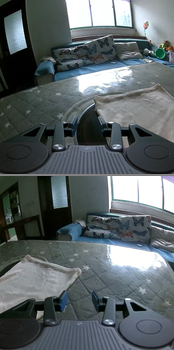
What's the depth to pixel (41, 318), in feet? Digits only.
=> 0.6
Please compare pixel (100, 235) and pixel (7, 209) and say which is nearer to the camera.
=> pixel (100, 235)
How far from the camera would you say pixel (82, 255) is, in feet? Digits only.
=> 1.3
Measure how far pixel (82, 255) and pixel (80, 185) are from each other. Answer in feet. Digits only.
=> 6.3
